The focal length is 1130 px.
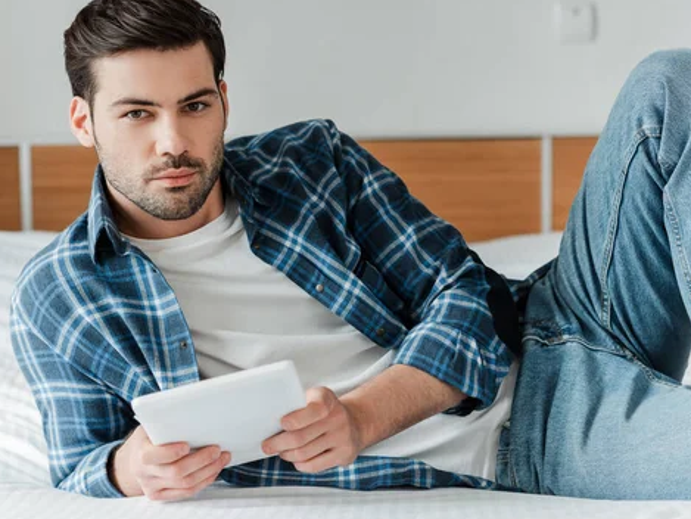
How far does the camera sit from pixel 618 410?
49.5 inches

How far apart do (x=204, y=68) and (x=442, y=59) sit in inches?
61.1

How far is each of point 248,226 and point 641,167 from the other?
1.56 ft

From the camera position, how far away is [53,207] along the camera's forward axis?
2839 millimetres

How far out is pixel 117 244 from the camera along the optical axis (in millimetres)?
1311

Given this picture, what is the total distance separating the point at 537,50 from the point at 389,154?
1.47 ft

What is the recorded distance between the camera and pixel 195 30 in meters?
1.33

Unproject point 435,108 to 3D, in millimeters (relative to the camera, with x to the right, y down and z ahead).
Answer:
(225, -378, 2827)

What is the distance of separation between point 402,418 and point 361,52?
1.69m

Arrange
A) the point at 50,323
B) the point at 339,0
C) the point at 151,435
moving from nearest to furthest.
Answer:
the point at 151,435
the point at 50,323
the point at 339,0

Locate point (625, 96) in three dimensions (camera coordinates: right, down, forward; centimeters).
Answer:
(34, -20, 135)

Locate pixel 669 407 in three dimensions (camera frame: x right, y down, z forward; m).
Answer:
(0.35, 0.16, 1.21)

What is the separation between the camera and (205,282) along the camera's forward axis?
4.51 ft

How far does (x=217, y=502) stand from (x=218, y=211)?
0.42m

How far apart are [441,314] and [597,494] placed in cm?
28

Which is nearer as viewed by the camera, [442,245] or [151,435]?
[151,435]

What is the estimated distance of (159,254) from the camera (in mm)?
1364

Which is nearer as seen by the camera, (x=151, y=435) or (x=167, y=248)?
(x=151, y=435)

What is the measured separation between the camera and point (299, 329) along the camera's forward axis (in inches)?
54.9

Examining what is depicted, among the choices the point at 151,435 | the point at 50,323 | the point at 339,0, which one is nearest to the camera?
the point at 151,435

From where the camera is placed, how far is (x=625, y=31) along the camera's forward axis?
2.82 meters

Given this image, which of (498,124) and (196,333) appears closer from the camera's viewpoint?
(196,333)

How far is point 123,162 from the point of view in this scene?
1.32 m
